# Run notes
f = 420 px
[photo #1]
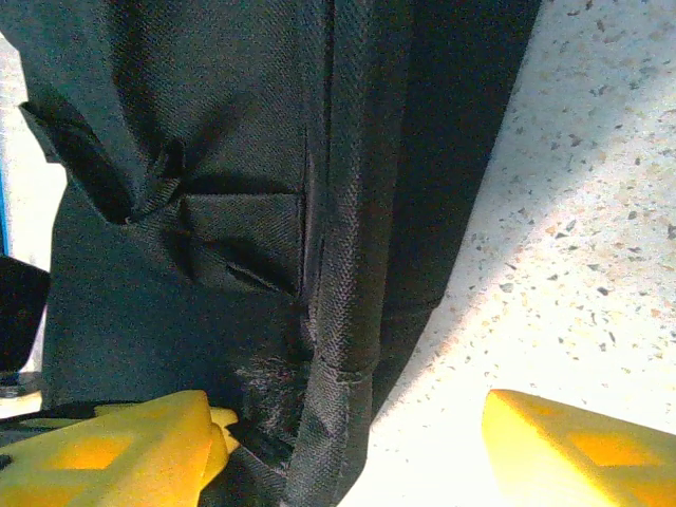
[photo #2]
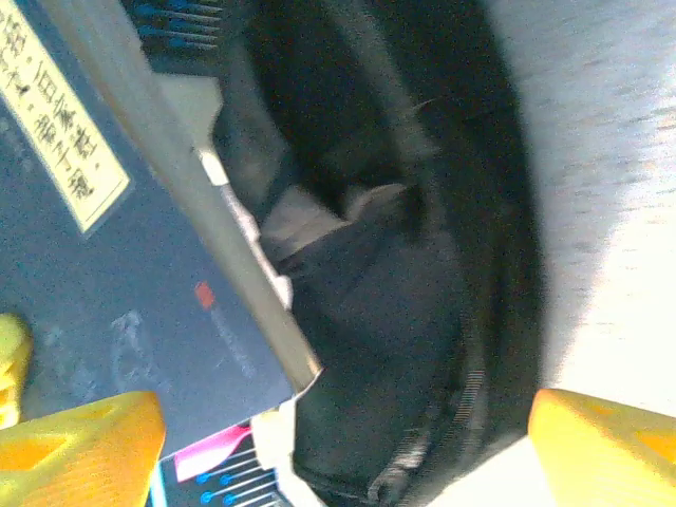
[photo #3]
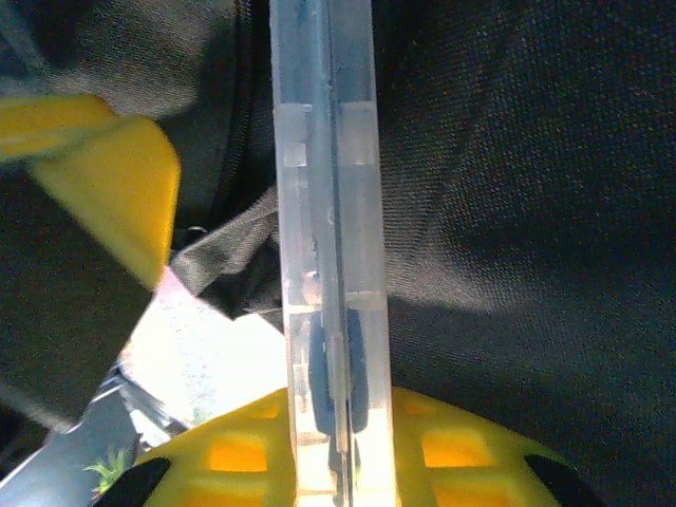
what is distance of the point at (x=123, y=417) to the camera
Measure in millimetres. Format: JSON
{"result_mm": 733}
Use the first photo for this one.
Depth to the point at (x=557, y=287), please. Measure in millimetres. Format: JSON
{"result_mm": 127}
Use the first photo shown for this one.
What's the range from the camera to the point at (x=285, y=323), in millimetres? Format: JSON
{"result_mm": 163}
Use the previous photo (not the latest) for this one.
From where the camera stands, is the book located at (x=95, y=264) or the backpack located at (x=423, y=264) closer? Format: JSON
{"result": "book"}
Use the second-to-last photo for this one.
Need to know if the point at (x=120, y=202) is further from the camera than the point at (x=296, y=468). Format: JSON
{"result": false}
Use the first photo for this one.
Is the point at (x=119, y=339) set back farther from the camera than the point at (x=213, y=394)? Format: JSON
{"result": true}
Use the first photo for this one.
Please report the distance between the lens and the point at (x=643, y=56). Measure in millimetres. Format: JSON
{"result_mm": 109}
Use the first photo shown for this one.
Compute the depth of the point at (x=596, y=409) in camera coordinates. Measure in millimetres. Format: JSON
{"result_mm": 123}
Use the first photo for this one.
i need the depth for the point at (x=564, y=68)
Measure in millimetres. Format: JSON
{"result_mm": 121}
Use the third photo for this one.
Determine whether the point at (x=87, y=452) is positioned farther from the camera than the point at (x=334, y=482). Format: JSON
{"result": true}
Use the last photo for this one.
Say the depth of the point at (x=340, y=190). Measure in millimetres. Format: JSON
{"result_mm": 67}
